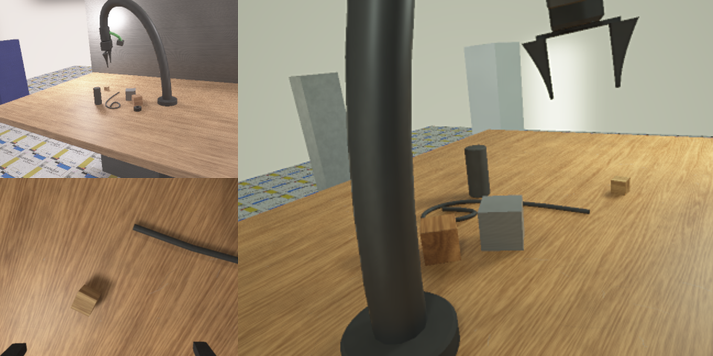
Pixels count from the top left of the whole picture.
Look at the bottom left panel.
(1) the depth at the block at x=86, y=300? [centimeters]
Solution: 25.9 centimeters or so.
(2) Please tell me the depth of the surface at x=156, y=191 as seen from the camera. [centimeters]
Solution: The surface at x=156, y=191 sits about 24.1 centimeters away.
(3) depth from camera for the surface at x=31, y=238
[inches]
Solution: The depth is 10.8 inches.
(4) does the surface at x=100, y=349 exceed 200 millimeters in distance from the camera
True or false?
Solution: True.
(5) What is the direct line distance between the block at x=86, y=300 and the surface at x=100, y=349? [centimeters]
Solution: About 7.4 centimeters apart.
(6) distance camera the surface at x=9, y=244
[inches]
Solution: The camera is 11.0 inches from the surface at x=9, y=244.
